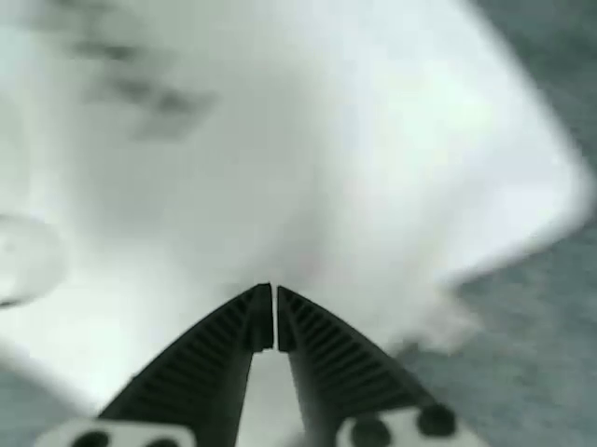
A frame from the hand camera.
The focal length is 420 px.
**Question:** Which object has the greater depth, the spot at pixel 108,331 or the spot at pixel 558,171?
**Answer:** The spot at pixel 108,331

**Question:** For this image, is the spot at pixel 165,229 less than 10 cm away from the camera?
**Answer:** No

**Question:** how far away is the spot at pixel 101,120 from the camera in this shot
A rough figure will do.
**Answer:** 14 cm

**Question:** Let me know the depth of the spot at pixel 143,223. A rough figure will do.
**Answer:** 15 cm

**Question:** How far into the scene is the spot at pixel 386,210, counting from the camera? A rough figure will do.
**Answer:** 14 cm

